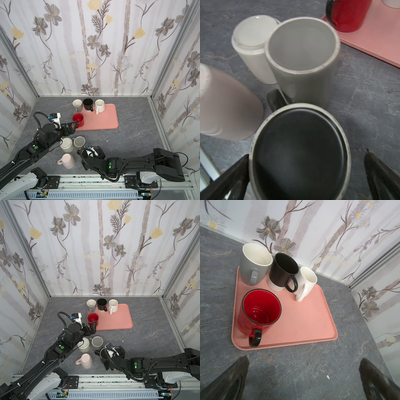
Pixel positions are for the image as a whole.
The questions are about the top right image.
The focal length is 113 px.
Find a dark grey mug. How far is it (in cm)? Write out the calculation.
Position in the image: (300, 148)
Opposite edges: (250, 151), (350, 151)
Apparent span = 350 - 250 = 100 px
True span ~ 7.6 cm
Depth = focal length * true span / apparent span = 113 * 7.6 / 100 = 8.6 cm
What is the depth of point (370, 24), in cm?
28.2
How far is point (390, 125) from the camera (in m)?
0.19
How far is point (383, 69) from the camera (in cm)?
23.0
